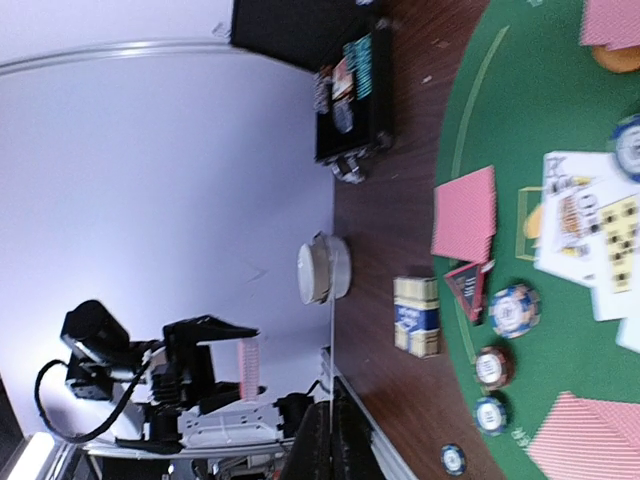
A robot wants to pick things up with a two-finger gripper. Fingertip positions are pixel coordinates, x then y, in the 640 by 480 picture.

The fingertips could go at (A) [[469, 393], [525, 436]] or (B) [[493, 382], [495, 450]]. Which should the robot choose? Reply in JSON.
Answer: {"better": "A", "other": "blocked"}

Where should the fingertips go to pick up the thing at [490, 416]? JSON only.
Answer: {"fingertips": [[472, 398], [521, 431]]}

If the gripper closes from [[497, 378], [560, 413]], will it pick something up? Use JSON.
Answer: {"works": false, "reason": "finger_hits_object"}

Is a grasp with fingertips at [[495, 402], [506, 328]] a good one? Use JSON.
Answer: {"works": false, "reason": "blocked"}

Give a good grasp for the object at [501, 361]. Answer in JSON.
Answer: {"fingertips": [[490, 333], [507, 398]]}

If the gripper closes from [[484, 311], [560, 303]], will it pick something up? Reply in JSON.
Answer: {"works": false, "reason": "blocked"}

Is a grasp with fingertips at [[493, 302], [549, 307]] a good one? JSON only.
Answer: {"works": true}

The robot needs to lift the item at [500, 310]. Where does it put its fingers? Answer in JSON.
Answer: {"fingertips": [[511, 272], [524, 347]]}

